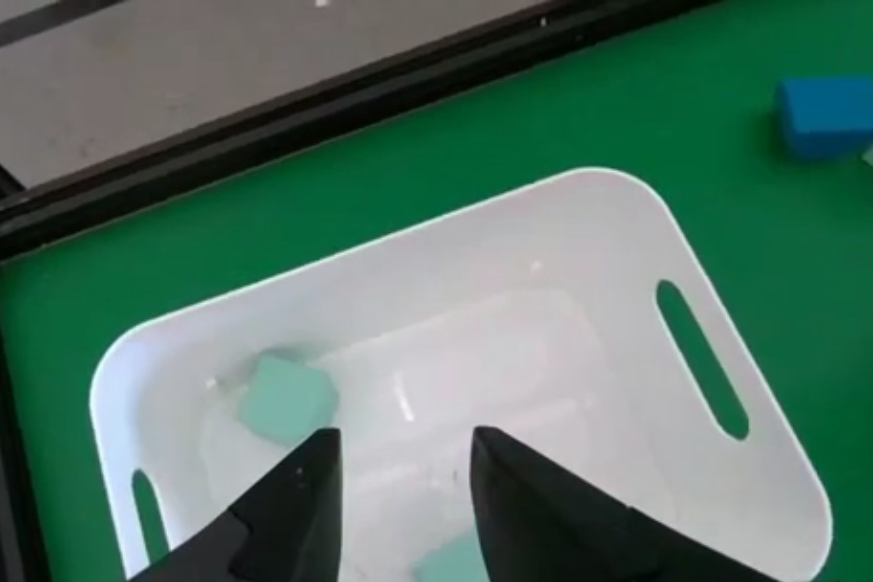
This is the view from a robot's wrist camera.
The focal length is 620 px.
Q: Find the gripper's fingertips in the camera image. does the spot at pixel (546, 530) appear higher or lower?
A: In the camera image, the spot at pixel (546, 530) appears lower than the gripper's fingertips.
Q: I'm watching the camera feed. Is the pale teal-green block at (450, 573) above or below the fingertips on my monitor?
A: In the photo, the pale teal-green block at (450, 573) is below the fingertips.
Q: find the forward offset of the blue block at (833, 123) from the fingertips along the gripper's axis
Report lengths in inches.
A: Estimated 7.5 in.
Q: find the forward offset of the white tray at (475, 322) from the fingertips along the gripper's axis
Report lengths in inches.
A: Estimated 6.8 in.
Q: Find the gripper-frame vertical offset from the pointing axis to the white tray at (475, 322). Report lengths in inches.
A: The gripper's vertical error to the white tray at (475, 322), expressed in its own frame, is 1.1 in down.
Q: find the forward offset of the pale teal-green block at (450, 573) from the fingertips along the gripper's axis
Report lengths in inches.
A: Estimated 4.0 in.
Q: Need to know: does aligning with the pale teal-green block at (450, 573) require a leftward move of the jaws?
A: Nope
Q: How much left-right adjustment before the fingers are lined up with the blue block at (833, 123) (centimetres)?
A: Roughly 19.8 cm right for the blue block at (833, 123).
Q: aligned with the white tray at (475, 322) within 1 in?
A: Nope
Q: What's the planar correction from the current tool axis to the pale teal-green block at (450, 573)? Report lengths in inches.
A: To line the gripper up with the pale teal-green block at (450, 573) in its own frame, it should move 1.1 in right and 4.3 in down.
